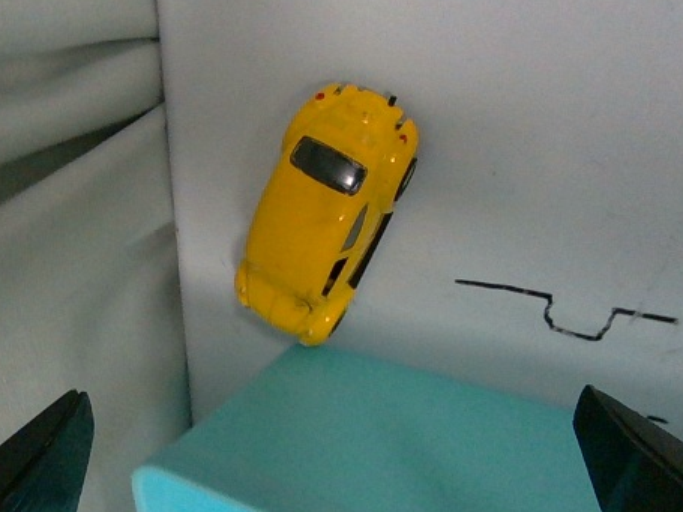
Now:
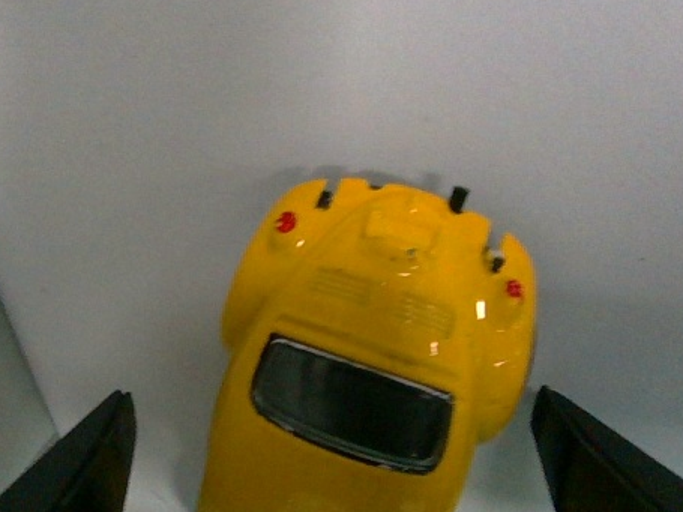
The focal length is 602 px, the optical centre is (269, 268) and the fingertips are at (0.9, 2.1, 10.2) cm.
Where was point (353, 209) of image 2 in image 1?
[348, 96]
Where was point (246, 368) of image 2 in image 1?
[291, 149]
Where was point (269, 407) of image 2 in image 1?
[296, 162]
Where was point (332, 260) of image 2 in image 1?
[334, 112]
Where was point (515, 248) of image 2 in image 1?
[410, 124]
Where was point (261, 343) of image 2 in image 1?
[299, 140]
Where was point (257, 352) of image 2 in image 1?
[296, 143]
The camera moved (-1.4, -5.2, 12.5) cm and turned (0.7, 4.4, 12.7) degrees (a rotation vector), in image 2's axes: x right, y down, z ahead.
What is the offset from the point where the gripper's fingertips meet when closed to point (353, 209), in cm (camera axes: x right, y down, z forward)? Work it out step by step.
Match in image 1: (348, 96)
Lens distortion: small
Corrected for the turn = (348, 96) rotated by (-0.7, -4.4, -12.7) degrees = (263, 97)
Disparity in y = 97 - 209 = -112 px
Pixels from centre = 97 - 268 = -171 px
Depth = (focal length * move down - pixels from centre * move ahead) / disparity = (602 * (-5.2) - (-171) * 12.5) / (-112) = (-3130.4 - (-2137.5)) / (-112) = -992.9 / (-112) = 8.9 cm
Right of the camera = (x - centre x) * depth / focal length = (353 - 269) * 8.9 / 602 = 1.2 cm
Down from the camera = (y - centre y) * depth / focal length = (209 - 268) * 8.9 / 602 = -0.9 cm
From the fingertips = (right, down, depth) - fingertips = (1.2, -0.9, 8.9) - (0.9, 2.1, 10.2) = (0.3, -3.0, -1.3) cm
Would the fingertips close on that exact spot? no
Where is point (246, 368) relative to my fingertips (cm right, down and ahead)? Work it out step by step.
Match in image 1: (291, 149)
Lens distortion: small
Corrected for the turn = (291, 149) rotated by (-0.7, -4.4, -12.7) degrees = (219, 160)
Disparity in y = 160 - 368 = -208 px
Pixels from centre = 160 - 268 = -108 px
Depth = (focal length * move down - pixels from centre * move ahead) / disparity = (602 * (-5.2) - (-108) * 12.5) / (-208) = (-3130.4 - (-1350)) / (-208) = -1780.4 / (-208) = 8.6 cm
Right of the camera = (x - centre x) * depth / focal length = (246 - 269) * 8.6 / 602 = -0.3 cm
Down from the camera = (y - centre y) * depth / focal length = (368 - 268) * 8.6 / 602 = 1.4 cm
From the fingertips = (right, down, depth) - fingertips = (-0.3, 1.4, 8.6) - (0.9, 2.1, 10.2) = (-1.2, -0.7, -1.6) cm
Would the fingertips close on that exact spot? maybe
